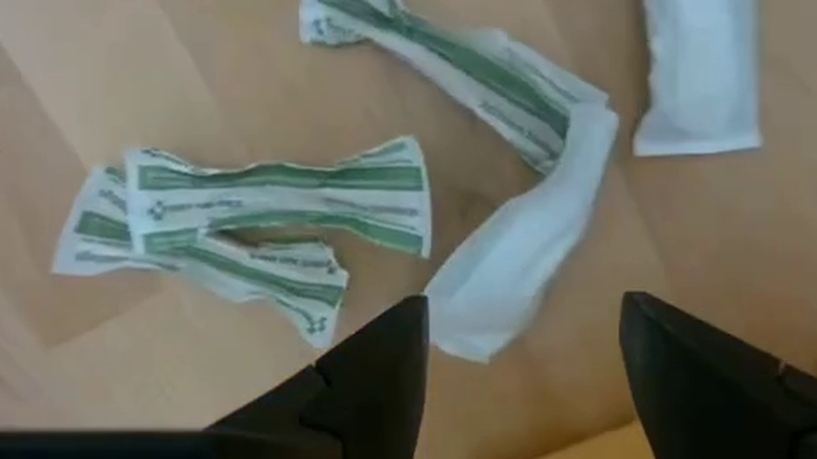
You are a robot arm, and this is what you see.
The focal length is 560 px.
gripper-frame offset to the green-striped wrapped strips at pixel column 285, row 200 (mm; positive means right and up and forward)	[-62, +5, +53]
